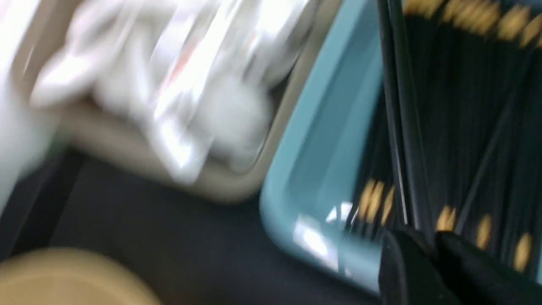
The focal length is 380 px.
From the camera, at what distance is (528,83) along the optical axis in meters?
0.323

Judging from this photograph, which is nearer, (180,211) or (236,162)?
(236,162)

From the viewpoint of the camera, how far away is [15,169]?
1.136ft

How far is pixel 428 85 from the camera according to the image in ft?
1.095

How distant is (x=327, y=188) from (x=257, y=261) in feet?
0.291

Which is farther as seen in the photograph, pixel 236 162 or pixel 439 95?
pixel 439 95

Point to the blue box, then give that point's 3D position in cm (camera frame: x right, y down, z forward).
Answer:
[322, 170], at (3.7, 0.9, 32.5)

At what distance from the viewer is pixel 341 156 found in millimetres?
337

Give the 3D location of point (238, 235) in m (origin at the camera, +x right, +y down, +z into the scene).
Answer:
(-0.036, 0.068, 0.342)

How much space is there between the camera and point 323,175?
0.329 m

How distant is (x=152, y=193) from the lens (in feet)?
1.170

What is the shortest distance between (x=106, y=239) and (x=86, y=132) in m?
0.118

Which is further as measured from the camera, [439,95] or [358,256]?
[439,95]

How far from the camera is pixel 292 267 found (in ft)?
1.087

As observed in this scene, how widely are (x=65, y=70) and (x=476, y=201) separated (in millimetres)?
339

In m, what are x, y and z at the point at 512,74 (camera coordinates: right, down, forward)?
(0.198, -0.072, 0.326)

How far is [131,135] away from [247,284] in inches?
6.19

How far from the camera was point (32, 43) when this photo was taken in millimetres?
301
